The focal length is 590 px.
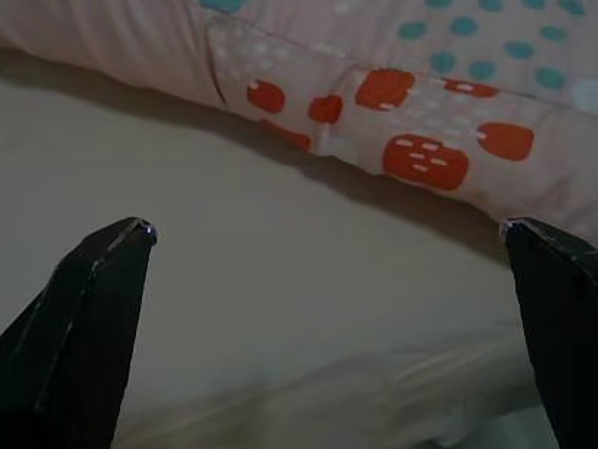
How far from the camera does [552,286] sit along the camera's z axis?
0.315ft

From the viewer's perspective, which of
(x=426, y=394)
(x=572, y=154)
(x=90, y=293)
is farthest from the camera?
(x=426, y=394)

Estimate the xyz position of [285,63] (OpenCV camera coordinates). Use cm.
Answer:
(-0.7, -9.0, 32.6)

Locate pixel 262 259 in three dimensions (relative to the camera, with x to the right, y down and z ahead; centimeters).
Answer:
(-2.2, 2.2, 37.0)

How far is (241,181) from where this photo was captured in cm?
38.9

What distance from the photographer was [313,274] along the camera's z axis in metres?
0.367

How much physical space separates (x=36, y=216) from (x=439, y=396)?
0.930 ft

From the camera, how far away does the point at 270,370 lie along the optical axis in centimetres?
35.0

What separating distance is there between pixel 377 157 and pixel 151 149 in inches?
6.25

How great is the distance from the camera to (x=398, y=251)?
37.3cm

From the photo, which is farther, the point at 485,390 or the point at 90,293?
the point at 485,390

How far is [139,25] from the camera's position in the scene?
0.331 m

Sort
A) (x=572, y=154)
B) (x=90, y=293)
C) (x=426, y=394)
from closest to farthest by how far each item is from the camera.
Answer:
(x=90, y=293) < (x=572, y=154) < (x=426, y=394)

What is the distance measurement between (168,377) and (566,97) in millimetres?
265

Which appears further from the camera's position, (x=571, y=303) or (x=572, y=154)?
(x=572, y=154)

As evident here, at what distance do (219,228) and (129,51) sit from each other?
0.397 feet

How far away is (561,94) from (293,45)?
144 millimetres

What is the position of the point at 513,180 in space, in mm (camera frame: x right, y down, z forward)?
(112, -23, 312)

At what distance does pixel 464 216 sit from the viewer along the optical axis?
380 mm

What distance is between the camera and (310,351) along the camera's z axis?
1.158 feet

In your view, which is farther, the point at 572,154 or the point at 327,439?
the point at 327,439

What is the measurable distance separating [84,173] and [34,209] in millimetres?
40

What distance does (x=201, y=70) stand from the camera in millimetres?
341
